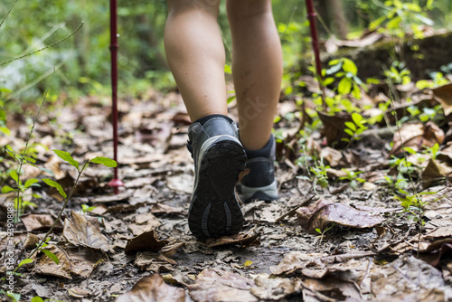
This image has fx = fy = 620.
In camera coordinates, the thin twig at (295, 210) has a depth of 4 feet.
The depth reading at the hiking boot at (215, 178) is 4 feet.
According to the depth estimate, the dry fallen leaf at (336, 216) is 4 feet from the camera.
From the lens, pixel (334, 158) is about 5 feet away.
